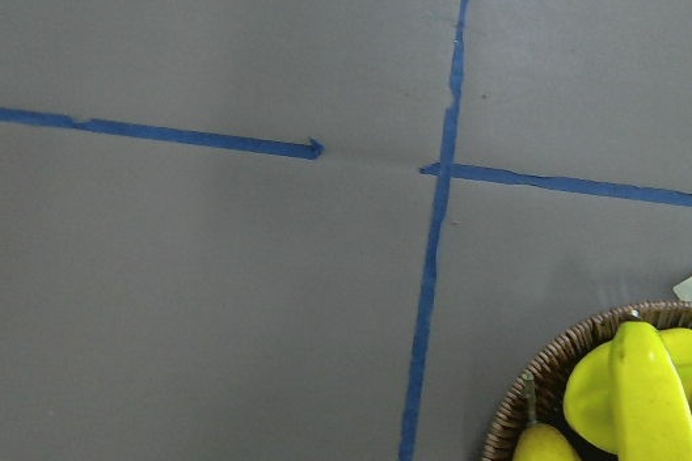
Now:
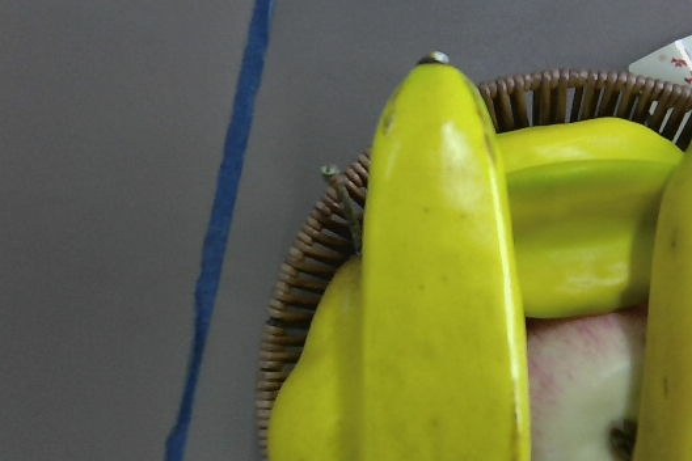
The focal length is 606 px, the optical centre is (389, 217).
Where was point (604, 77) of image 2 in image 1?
[675, 305]
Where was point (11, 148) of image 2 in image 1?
[264, 360]
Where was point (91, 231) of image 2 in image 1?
[323, 415]
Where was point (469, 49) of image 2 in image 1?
[569, 277]
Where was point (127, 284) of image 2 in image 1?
[351, 452]
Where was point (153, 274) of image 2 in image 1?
[370, 443]
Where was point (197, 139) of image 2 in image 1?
[394, 346]
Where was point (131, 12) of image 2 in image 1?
[343, 262]
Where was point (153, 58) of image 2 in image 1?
[360, 292]
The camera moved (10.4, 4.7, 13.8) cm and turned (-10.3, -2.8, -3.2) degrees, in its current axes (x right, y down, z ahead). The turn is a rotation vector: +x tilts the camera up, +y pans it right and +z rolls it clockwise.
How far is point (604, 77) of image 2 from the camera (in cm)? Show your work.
Same point in image 1: (675, 305)
Lens distortion: small
Corrected for the turn = (675, 305) rotated by (10.3, 2.8, 3.2) degrees = (706, 213)
Shift in y = 213 − 77 = 136 px
Pixels from centre = 213 − 217 = -4 px
Depth = (focal length × move down − pixels from centre × move ahead) / shift = (606 × 4.7 − (-4) × 13.8) / 136 = (2848.2 − (-55.2)) / 136 = 2903.4 / 136 = 21.3 cm
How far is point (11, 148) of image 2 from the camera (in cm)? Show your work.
Same point in image 1: (264, 360)
Lens distortion: small
Corrected for the turn = (264, 360) rotated by (10.3, 2.8, 3.2) degrees = (293, 242)
Shift in x = 293 − 11 = 282 px
Pixels from centre = 293 − 389 = -96 px
Depth = (focal length × move right − pixels from centre × move ahead) / shift = (606 × 10.4 − (-96) × 13.8) / 282 = (6302.4 − (-1324.8)) / 282 = 7627.2 / 282 = 27.0 cm
